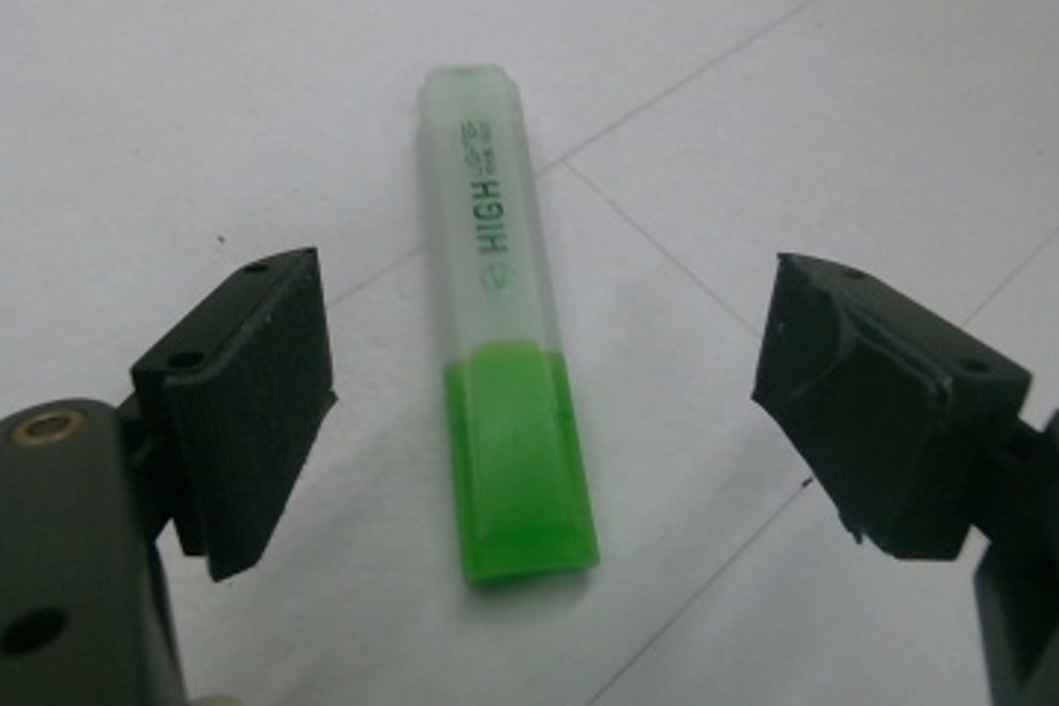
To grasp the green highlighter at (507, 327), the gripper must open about 24 millimeters.
